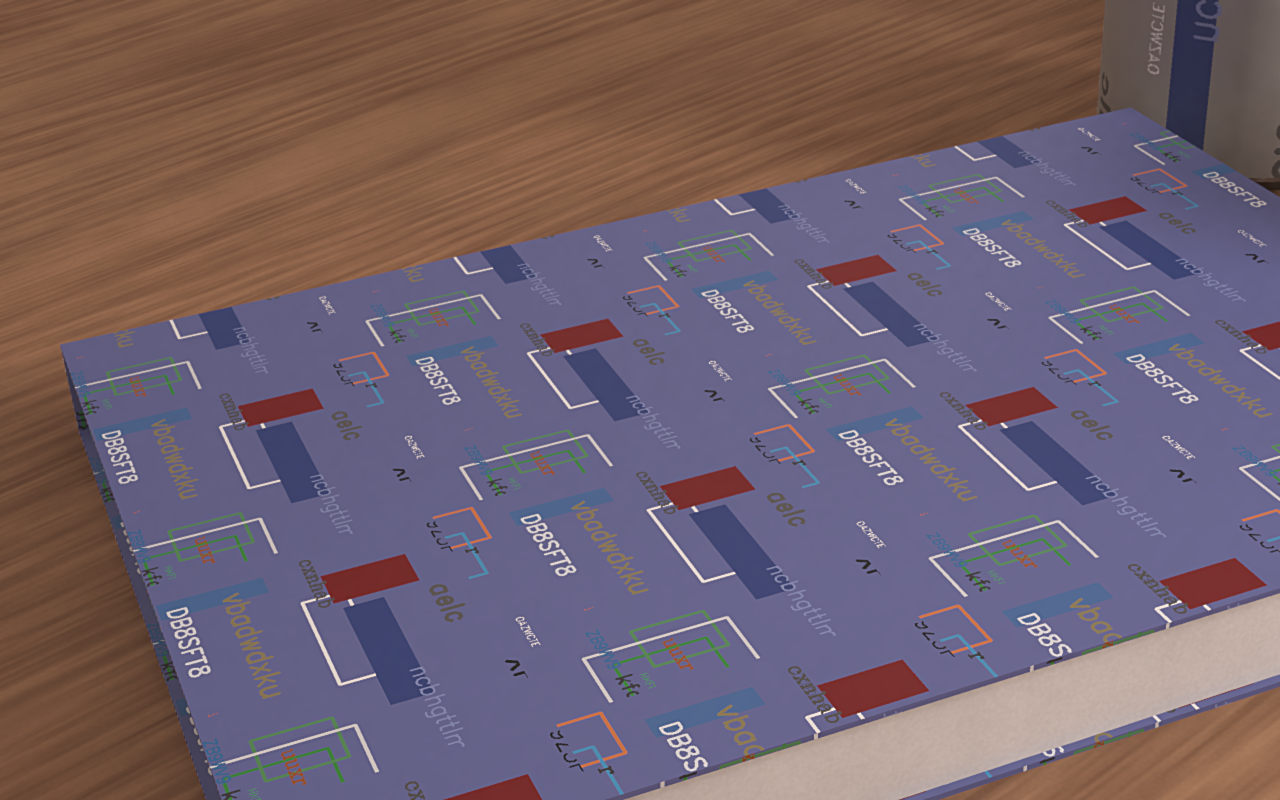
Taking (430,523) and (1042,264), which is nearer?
(430,523)

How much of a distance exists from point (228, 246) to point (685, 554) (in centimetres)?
18.6

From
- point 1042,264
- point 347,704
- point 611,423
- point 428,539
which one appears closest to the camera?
point 347,704

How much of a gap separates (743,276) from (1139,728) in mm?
129

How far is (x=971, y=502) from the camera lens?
1.078 ft

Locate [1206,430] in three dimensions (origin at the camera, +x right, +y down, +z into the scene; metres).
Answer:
(0.095, 0.005, 0.344)

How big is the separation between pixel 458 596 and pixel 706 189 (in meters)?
0.189

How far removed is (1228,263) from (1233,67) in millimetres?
73

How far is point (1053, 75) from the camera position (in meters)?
0.529

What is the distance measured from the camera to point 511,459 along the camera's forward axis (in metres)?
0.346

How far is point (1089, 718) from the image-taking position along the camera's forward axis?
305 millimetres

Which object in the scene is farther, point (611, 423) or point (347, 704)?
point (611, 423)

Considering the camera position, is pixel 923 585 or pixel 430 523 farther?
pixel 430 523

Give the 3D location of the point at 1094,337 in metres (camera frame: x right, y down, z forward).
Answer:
(0.082, -0.011, 0.372)

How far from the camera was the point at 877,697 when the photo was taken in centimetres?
28.8

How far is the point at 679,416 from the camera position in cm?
35.5

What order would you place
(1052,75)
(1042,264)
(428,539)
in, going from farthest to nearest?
(1052,75) > (1042,264) > (428,539)

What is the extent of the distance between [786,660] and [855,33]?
30.1 cm

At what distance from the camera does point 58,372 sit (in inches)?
16.47

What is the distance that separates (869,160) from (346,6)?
0.186 metres

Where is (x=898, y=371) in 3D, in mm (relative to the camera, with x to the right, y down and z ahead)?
(46, -5, 365)

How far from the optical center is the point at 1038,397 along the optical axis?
35.5 centimetres

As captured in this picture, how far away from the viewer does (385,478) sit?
34.2 cm
